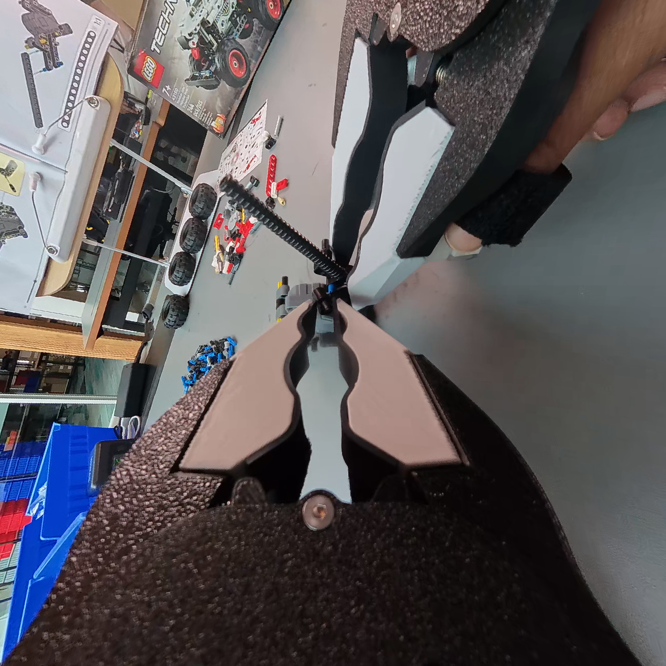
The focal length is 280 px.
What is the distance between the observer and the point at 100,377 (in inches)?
175.01

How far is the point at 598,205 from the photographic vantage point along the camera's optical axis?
0.400ft

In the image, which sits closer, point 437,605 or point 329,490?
point 437,605

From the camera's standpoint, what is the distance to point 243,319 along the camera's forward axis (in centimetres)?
32.1

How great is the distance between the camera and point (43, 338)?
1.95 m

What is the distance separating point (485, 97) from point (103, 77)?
1.690 feet

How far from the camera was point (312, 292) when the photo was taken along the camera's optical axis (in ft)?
0.55

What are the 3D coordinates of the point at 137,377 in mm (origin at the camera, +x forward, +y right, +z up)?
(528, -369, -84)

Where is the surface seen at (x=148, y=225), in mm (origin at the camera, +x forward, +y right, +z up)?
(1528, -1008, 585)

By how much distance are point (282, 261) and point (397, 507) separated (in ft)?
0.88

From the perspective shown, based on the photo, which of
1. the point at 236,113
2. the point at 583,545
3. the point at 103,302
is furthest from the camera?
the point at 103,302

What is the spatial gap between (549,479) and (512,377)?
0.04m

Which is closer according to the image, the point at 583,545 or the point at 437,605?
the point at 437,605

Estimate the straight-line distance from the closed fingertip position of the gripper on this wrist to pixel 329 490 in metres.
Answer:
0.13

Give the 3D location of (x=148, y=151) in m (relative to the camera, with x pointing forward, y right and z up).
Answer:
(1.415, -0.932, 0.921)

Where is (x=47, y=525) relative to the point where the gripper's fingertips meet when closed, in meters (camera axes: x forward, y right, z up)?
(0.223, -0.384, -0.273)

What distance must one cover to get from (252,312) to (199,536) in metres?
0.28

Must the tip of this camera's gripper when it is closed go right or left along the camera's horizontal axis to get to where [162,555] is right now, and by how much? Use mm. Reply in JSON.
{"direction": "left", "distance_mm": 28}

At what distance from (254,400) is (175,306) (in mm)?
419

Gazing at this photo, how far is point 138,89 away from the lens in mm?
1707

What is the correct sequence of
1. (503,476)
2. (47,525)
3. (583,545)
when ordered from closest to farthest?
1. (503,476)
2. (583,545)
3. (47,525)

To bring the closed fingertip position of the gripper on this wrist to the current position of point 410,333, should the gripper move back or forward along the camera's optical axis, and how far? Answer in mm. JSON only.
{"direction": "forward", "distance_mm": 20}

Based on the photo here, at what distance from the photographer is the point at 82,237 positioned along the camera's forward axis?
0.39m

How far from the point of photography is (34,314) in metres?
2.83

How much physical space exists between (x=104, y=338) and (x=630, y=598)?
2762 mm

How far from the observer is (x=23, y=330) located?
6.168ft

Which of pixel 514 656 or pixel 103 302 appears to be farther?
pixel 103 302
